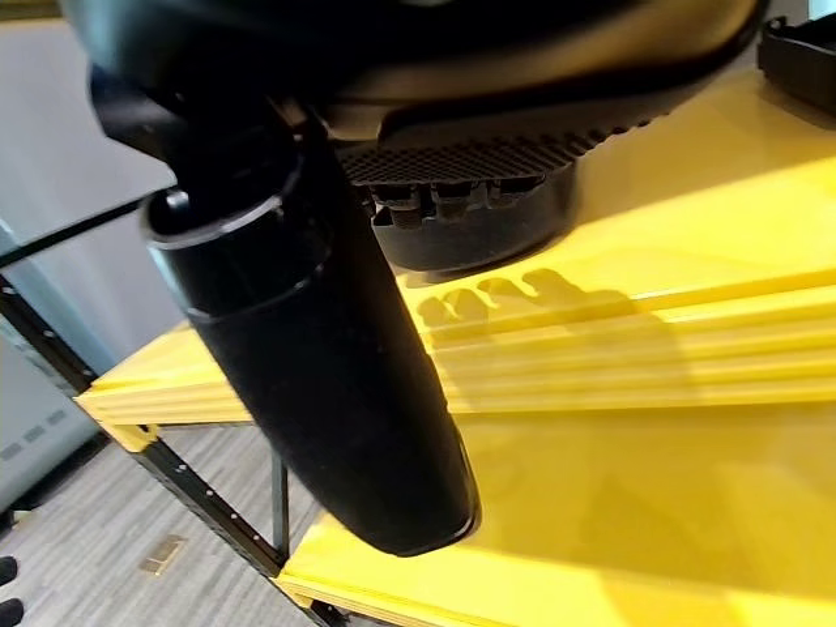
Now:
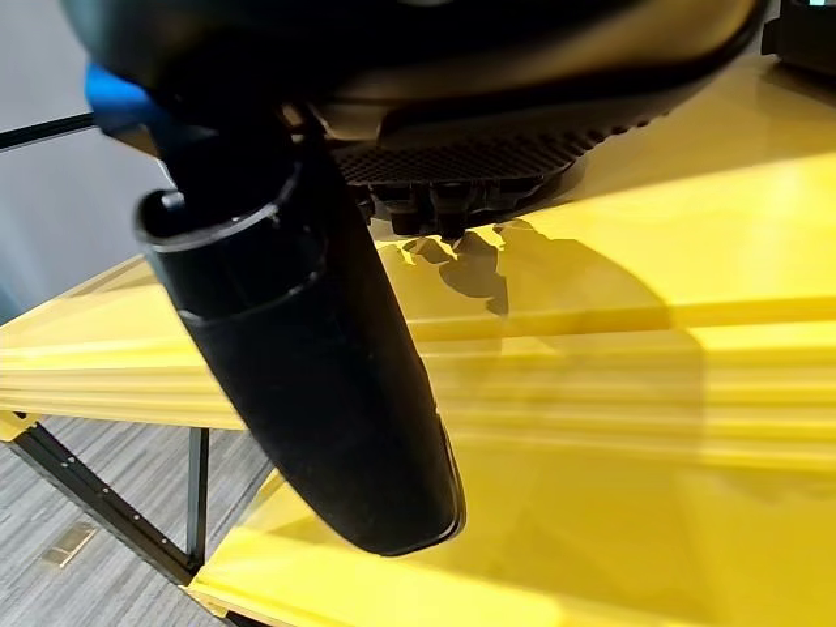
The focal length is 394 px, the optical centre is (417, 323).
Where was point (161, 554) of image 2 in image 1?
[254, 548]
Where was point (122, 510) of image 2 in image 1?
[223, 509]
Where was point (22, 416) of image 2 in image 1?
[145, 429]
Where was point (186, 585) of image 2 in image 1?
[275, 577]
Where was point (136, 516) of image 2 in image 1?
[234, 515]
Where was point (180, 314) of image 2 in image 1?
on the gripper
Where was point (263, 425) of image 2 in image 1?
on the gripper
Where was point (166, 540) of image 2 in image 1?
[258, 536]
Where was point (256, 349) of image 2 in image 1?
on the gripper
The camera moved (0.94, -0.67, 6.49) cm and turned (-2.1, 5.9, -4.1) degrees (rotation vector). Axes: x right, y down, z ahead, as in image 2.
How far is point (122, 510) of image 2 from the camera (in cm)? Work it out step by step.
In image 1: (223, 509)
Lens distortion: small
Corrected for the turn = (223, 509) rotated by (2.1, -5.9, 4.1) degrees = (160, 486)
Disparity in x = 160 - 122 = 38 px
Pixels from centre = 160 - 417 = -257 px
Depth = (focal length * move right - pixels from centre * move ahead) / disparity = (394 * 0.94 - (-257) * 6.49) / 38 = (370.36 - (-1667.93)) / 38 = 2038.29 / 38 = 53.6 cm
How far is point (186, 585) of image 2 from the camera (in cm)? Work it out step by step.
In image 1: (275, 577)
Lens distortion: small
Corrected for the turn = (275, 577) rotated by (2.1, -5.9, 4.1) degrees = (213, 556)
Disparity in y = 556 - 585 = -29 px
Pixels from centre = 556 - 323 = 233 px
Depth = (focal length * move down - pixels from centre * move ahead) / disparity = (394 * (-0.67) - 233 * 6.49) / (-29) = (-263.98 - 1512.17) / (-29) = -1776.15 / (-29) = 61.2 cm
